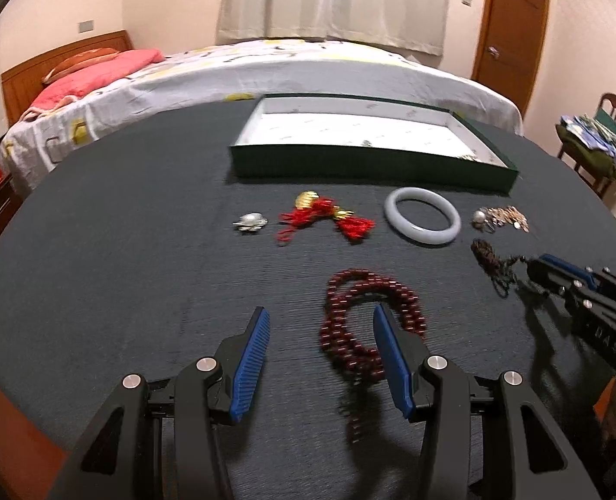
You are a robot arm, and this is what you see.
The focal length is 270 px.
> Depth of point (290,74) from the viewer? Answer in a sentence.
The camera sees point (290,74) at a depth of 53.6 centimetres.
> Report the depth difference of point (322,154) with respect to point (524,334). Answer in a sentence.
Along the depth axis, point (322,154) lies beyond point (524,334) by 9.9 centimetres.
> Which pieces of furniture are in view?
A table, a bed and a chair.
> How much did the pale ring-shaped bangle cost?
Can't tell from the photo.
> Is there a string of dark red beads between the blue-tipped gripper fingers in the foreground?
Yes, a string of dark red beads lies between them.
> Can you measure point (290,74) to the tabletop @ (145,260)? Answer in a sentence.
The 3D distance between point (290,74) and the tabletop @ (145,260) comes to 56.3 centimetres.
